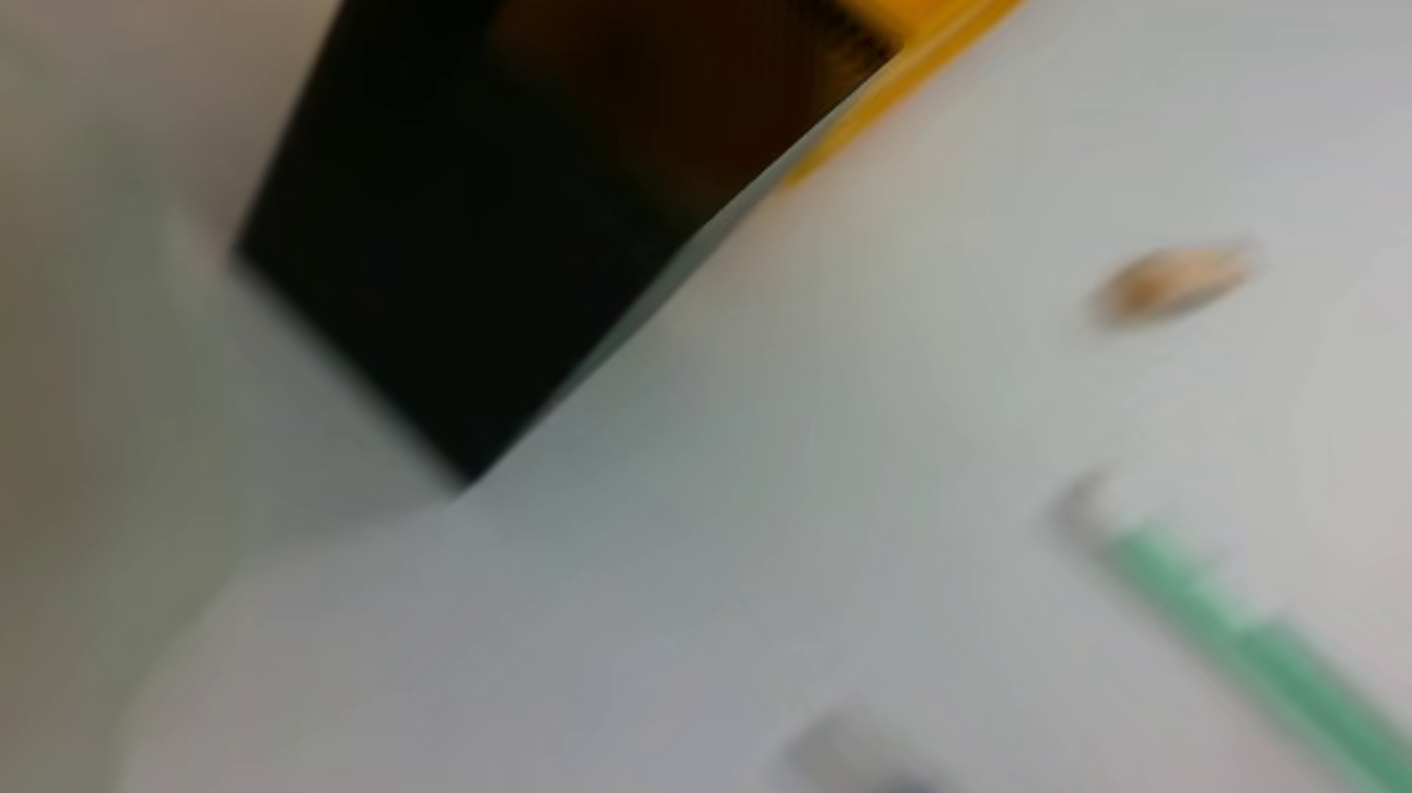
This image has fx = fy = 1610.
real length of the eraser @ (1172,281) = 0.040 metres
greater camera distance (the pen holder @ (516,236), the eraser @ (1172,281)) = The eraser
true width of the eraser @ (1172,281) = 0.018 metres
